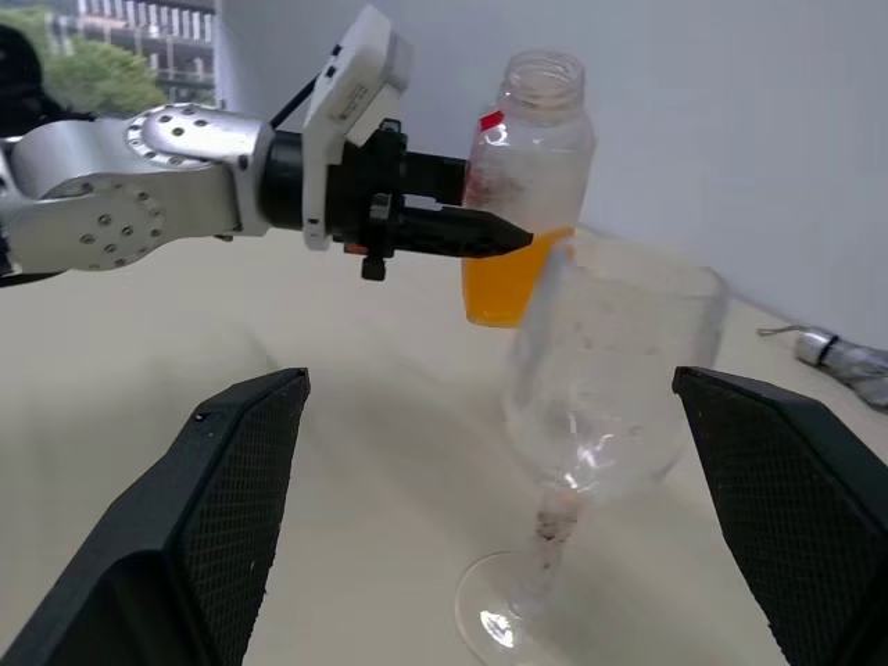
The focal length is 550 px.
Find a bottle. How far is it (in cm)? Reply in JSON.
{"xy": [534, 142], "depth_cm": 26.4}
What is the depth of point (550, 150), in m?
0.27
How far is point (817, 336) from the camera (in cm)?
51.8
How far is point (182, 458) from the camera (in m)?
0.07
